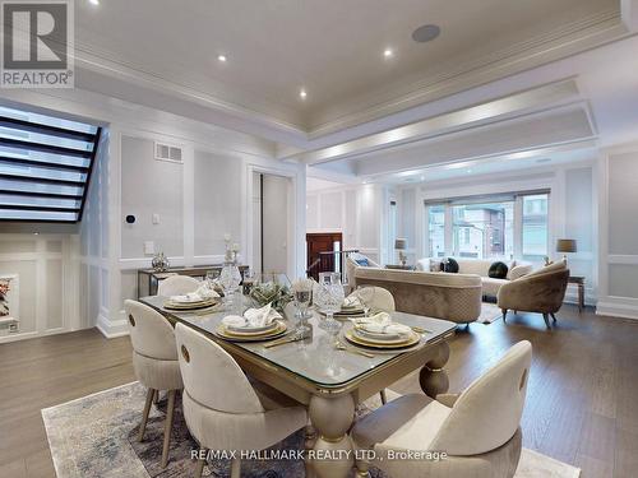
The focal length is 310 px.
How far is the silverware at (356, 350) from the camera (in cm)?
133.0
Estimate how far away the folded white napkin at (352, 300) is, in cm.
198.7
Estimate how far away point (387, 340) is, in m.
1.342
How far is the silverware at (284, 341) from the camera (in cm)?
143.2
